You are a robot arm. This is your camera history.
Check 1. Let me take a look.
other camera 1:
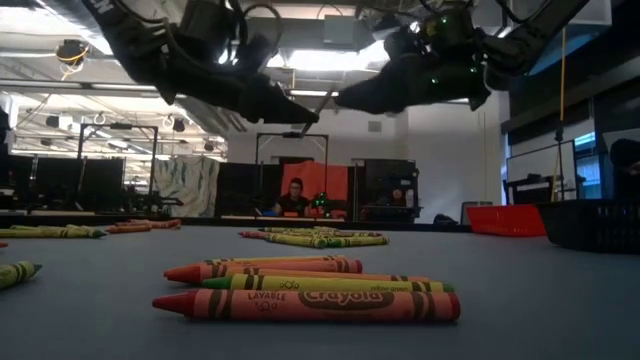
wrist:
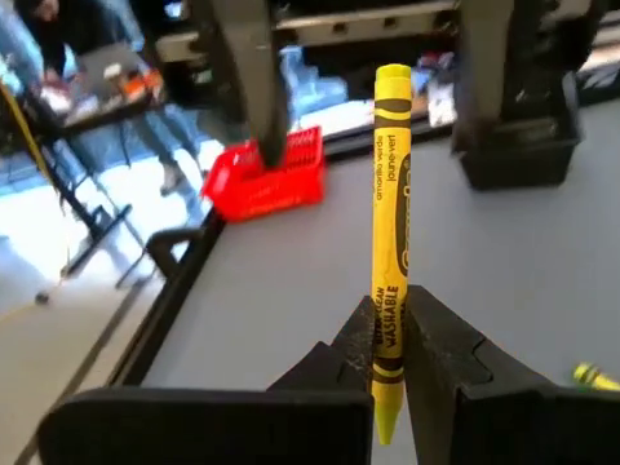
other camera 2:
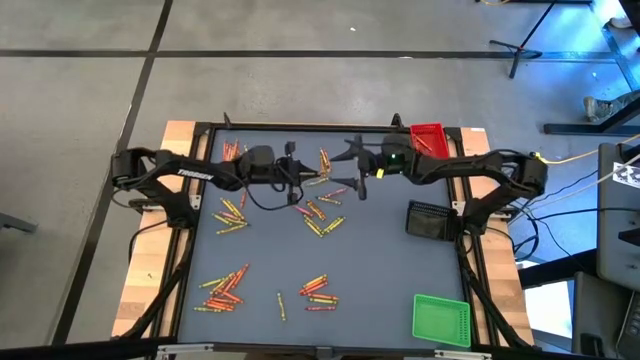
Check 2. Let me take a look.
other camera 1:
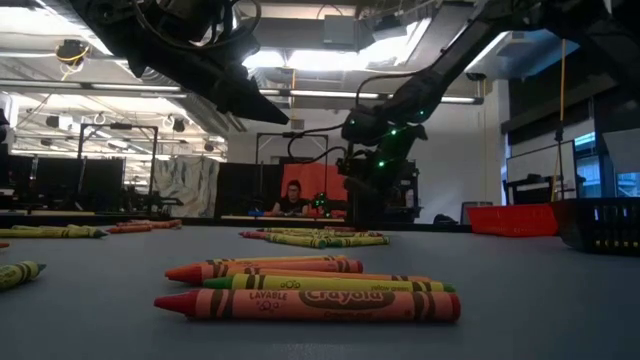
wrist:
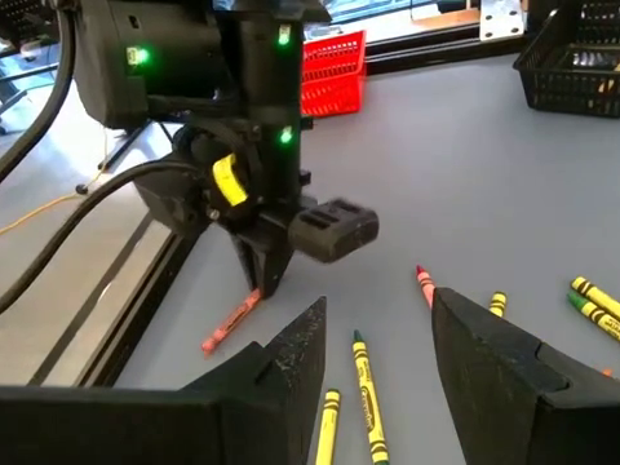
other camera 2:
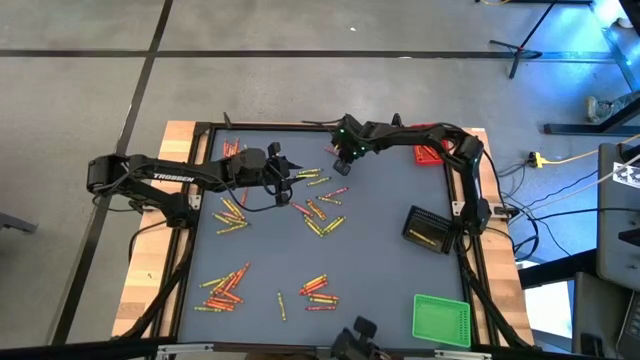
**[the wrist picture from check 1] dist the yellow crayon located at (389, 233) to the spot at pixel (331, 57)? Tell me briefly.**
Somewhere around 12.0 cm.

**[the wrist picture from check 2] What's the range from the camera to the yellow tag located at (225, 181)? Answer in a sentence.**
I'd estimate 25.4 cm.

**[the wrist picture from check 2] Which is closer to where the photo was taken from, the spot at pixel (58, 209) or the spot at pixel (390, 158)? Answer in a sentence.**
Pretty sure it's the spot at pixel (390, 158).

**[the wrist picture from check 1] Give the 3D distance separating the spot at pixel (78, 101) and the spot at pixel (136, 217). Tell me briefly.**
81.2 cm or so.

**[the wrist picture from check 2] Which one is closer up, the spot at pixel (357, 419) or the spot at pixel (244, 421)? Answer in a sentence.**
The spot at pixel (244, 421) is closer.

